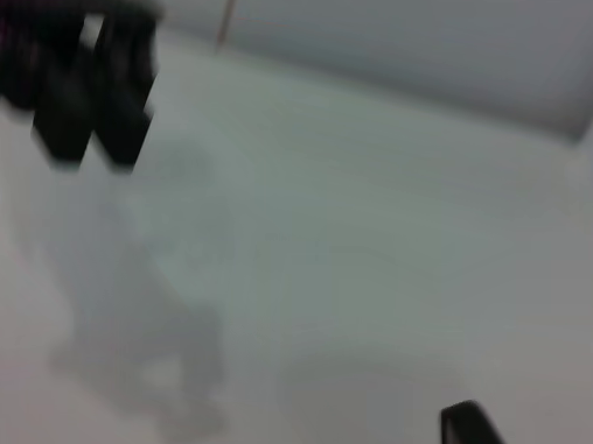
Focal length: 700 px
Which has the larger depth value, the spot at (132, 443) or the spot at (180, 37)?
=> the spot at (180, 37)
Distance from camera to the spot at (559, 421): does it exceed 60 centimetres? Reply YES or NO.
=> NO
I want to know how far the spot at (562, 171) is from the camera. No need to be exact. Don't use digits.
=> sixty-six centimetres
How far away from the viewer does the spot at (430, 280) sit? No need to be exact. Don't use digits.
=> forty-eight centimetres
